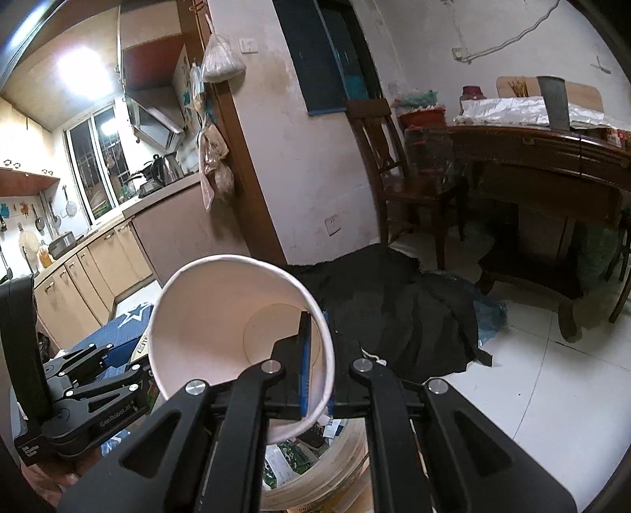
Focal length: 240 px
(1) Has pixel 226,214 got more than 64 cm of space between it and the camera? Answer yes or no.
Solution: Yes.
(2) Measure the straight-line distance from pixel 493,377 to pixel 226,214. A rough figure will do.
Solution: About 134 cm, straight-line.
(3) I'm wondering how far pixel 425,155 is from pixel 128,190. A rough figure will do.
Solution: 313 cm
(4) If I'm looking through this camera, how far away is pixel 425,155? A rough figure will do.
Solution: I'd estimate 129 cm.
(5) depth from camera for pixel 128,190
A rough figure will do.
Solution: Roughly 220 cm from the viewpoint.
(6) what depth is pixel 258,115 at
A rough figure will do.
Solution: About 84 cm from the camera.
